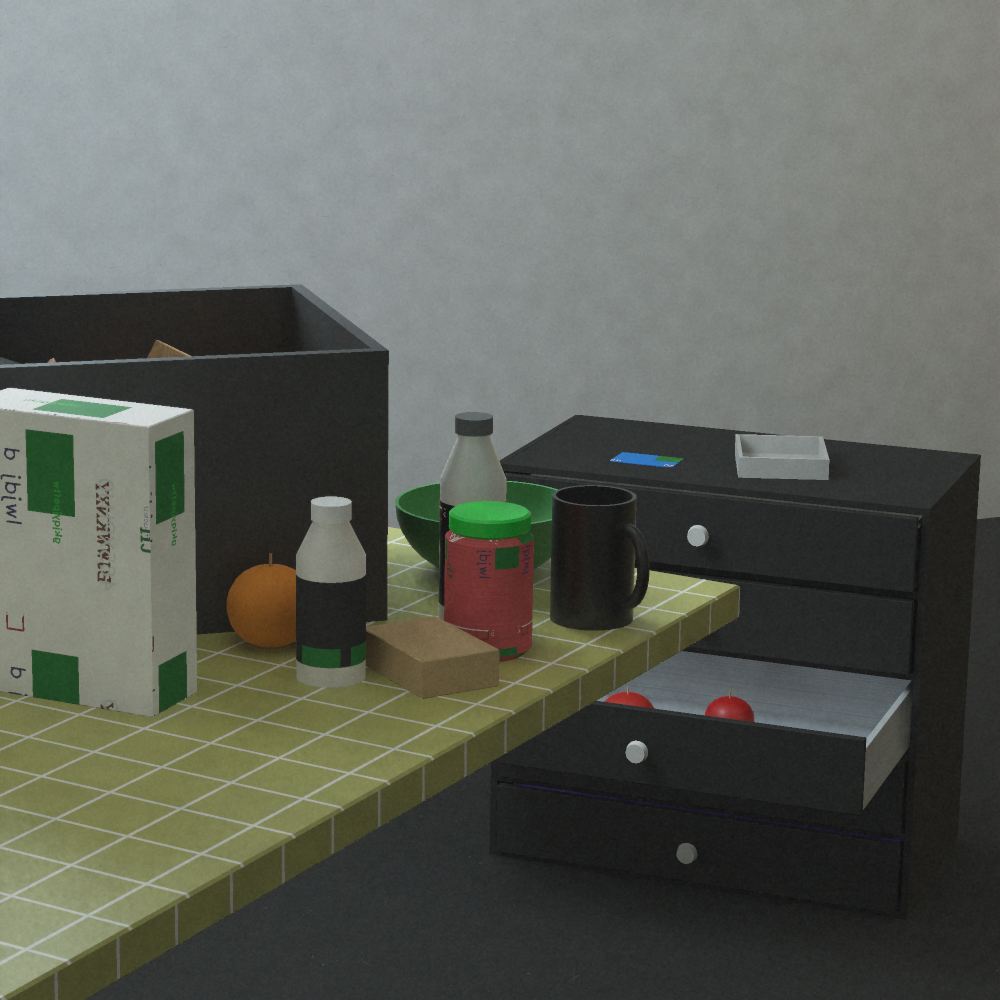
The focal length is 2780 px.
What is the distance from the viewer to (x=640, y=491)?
3562 millimetres

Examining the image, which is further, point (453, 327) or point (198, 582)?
point (453, 327)

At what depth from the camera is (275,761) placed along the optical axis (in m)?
1.899

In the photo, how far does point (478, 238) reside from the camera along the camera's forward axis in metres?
4.957

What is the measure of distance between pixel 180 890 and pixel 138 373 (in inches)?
21.79

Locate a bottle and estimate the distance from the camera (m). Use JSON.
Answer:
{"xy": [330, 599], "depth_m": 2.038}

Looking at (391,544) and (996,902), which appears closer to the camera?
(391,544)

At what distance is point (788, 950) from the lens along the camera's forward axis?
3.479 m

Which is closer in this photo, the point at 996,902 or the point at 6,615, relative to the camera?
the point at 6,615

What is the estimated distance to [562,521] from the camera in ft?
7.195

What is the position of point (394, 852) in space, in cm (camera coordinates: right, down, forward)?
(-14.3, 47.9, 377.6)

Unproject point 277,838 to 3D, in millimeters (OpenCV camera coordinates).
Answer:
(-141, 215, 1761)

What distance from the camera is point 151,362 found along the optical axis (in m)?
2.112

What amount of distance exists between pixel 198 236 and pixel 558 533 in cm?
264.6

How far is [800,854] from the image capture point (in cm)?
359.8

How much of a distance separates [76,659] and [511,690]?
0.319m

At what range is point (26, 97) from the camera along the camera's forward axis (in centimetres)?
456.3

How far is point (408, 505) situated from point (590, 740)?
108.3 cm

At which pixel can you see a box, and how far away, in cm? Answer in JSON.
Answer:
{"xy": [431, 657], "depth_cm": 203.5}
